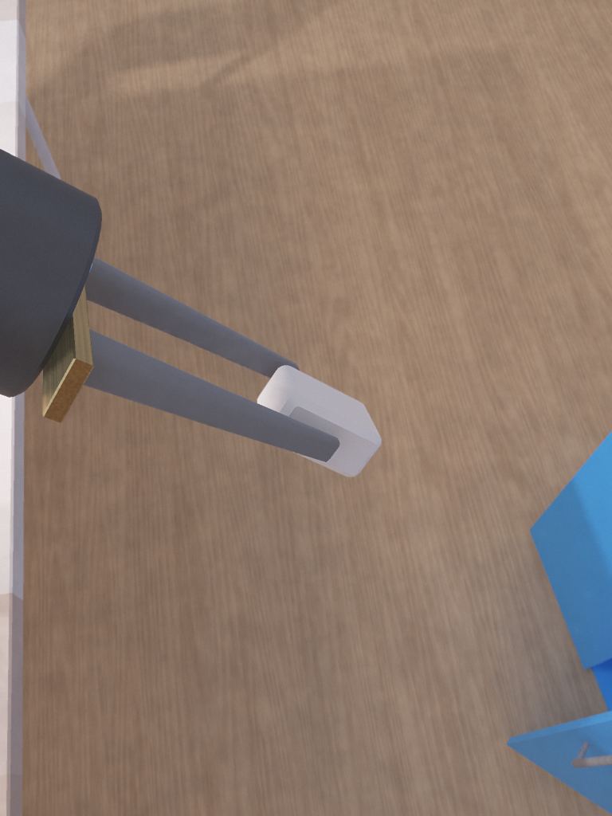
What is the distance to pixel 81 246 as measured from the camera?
0.227m

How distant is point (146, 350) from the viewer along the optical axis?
1.763m

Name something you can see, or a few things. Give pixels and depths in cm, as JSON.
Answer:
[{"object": "plug", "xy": [324, 417], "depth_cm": 28.8}]

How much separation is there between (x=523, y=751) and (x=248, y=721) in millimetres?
494

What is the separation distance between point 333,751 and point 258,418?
1278 millimetres

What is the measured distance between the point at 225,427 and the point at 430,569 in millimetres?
1336

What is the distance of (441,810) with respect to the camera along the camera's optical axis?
1.334 meters

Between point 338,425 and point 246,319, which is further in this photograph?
point 246,319

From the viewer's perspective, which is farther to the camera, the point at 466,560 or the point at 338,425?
the point at 466,560

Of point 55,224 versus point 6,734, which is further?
point 6,734

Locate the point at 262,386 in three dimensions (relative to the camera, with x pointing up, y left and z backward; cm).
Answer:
(4.8, 9.8, -171.7)

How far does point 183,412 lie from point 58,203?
0.075m

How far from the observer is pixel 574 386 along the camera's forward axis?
1.710m

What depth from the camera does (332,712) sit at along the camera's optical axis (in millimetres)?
1407

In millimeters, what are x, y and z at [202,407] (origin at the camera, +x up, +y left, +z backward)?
(0, 34, -251)

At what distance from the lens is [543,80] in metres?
2.153

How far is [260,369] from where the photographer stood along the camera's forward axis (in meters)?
0.326

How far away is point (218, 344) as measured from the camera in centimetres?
31.4
